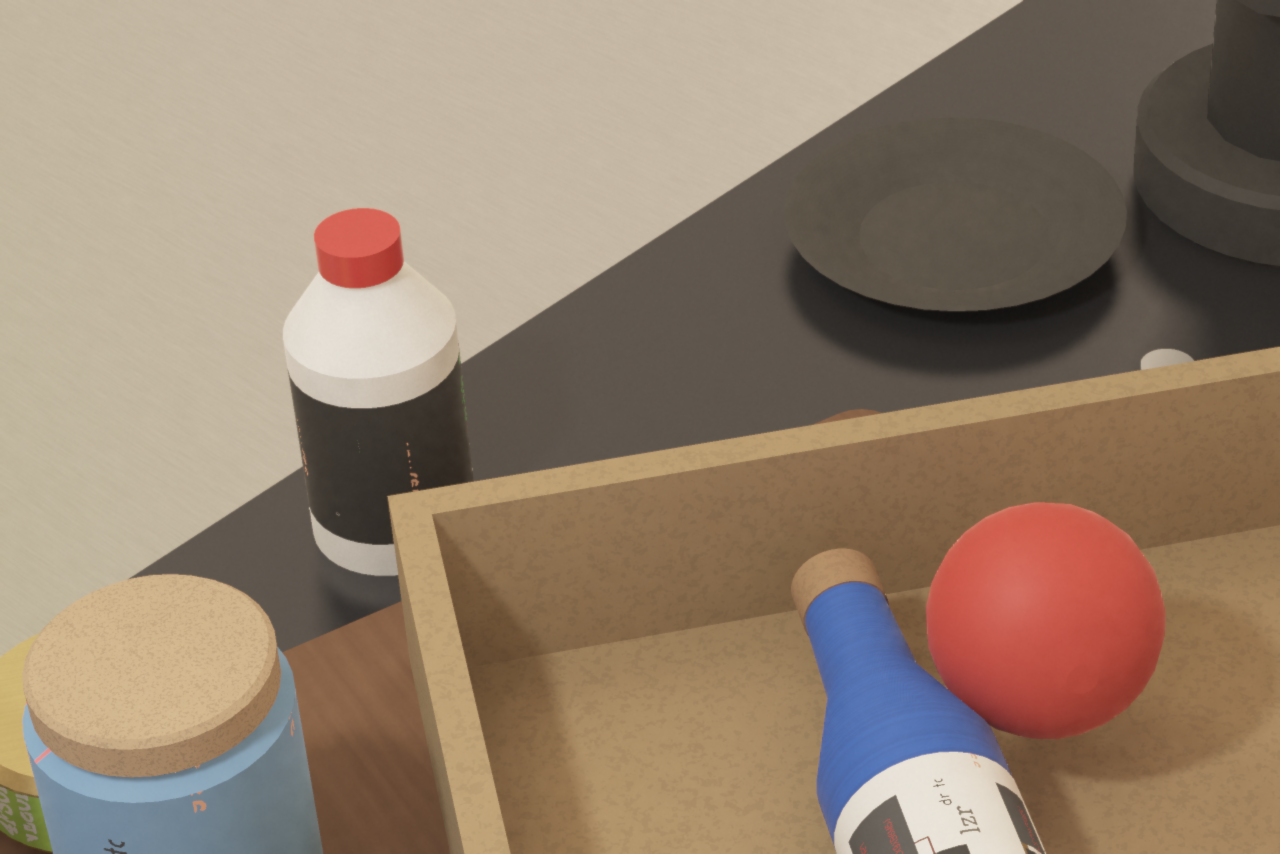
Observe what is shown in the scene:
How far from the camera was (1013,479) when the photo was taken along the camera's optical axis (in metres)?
1.00

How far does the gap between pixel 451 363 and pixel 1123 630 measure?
0.863ft

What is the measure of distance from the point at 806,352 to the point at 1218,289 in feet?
0.56

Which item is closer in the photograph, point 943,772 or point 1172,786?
point 943,772

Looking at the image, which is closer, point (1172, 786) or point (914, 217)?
point (1172, 786)

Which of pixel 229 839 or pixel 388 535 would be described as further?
pixel 388 535

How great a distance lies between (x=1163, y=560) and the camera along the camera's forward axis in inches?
40.68

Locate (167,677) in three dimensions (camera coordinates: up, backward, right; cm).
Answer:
(-7.2, -82.5, -13.5)

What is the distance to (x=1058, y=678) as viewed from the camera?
35.17 inches

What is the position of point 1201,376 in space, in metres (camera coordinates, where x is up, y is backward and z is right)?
(0.018, -0.999, 0.195)

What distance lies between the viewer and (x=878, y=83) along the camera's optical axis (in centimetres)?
281.9

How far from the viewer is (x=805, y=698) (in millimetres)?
987

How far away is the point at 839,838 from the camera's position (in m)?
0.89

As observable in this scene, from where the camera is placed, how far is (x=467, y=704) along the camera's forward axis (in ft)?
2.92

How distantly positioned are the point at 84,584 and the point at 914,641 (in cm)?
139.6

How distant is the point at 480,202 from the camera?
8.826 ft

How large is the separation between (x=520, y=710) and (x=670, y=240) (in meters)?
0.29
